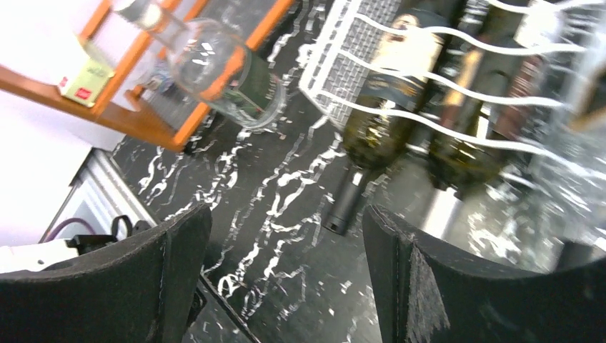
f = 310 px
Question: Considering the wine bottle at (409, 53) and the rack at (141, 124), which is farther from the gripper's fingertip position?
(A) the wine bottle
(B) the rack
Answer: (B) the rack

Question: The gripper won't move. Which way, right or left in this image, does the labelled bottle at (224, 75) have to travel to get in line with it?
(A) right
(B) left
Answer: (A) right

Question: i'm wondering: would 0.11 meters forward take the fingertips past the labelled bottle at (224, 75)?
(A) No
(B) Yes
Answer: (A) No

